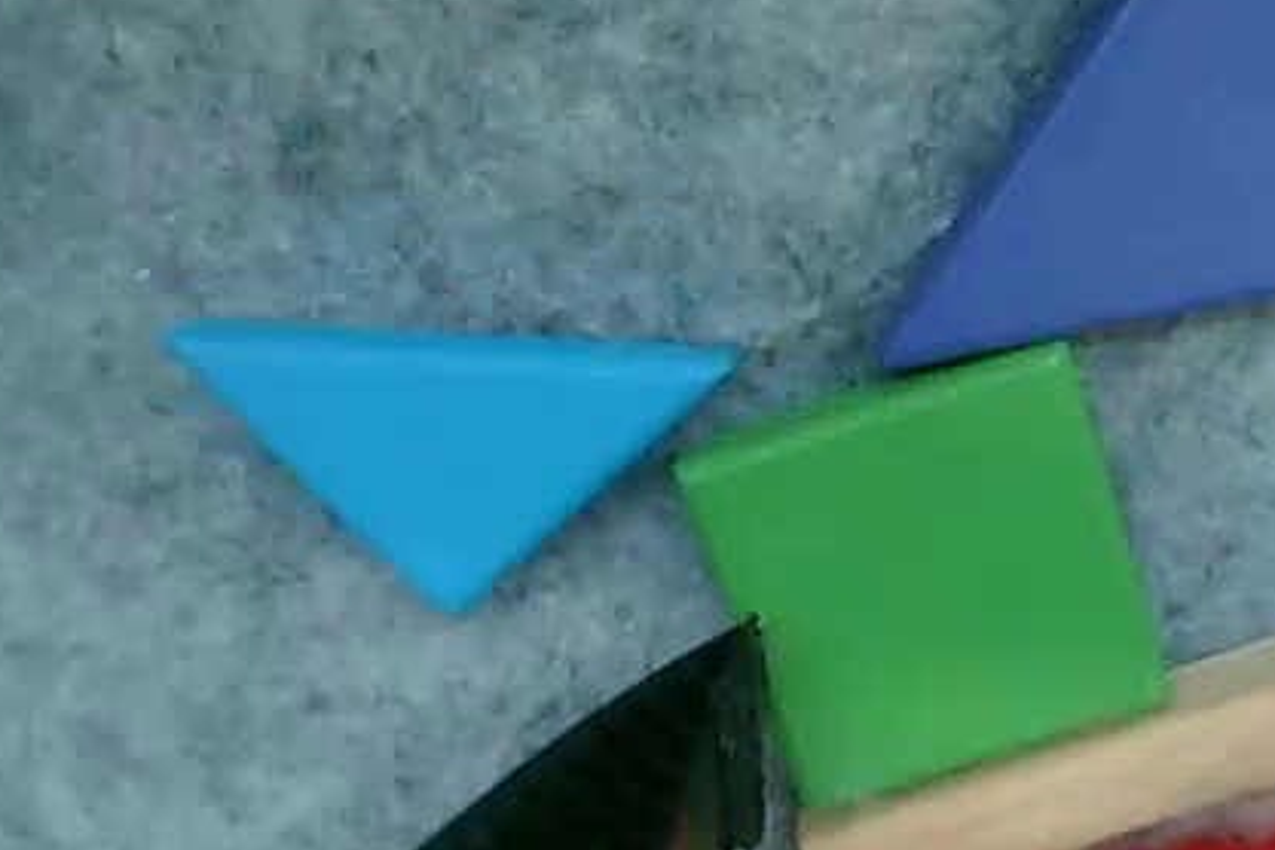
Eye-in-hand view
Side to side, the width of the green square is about 3.3cm.
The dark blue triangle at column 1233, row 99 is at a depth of 11.0cm.
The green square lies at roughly 12.2cm from the camera.
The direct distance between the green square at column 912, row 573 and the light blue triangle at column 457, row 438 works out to 4.1cm.
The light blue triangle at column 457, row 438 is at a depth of 11.7cm.
